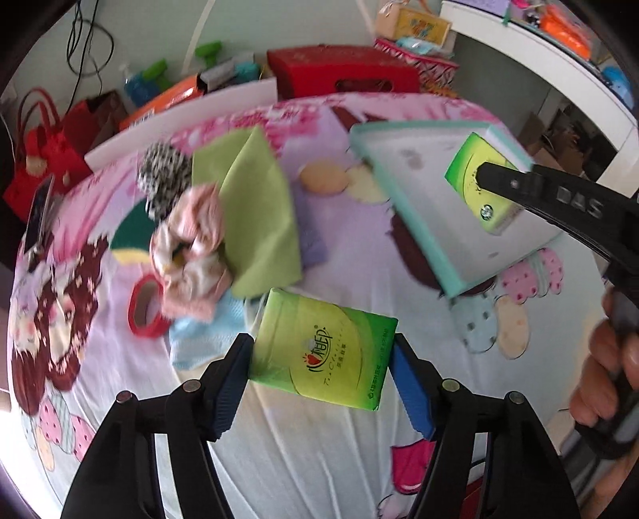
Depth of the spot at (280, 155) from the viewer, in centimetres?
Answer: 27.7
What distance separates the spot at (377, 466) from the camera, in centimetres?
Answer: 13.9
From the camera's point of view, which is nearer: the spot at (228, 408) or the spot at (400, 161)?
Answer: spot at (228, 408)
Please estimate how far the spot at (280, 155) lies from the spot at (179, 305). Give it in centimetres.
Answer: 21.7
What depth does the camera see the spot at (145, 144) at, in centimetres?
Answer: 32.4
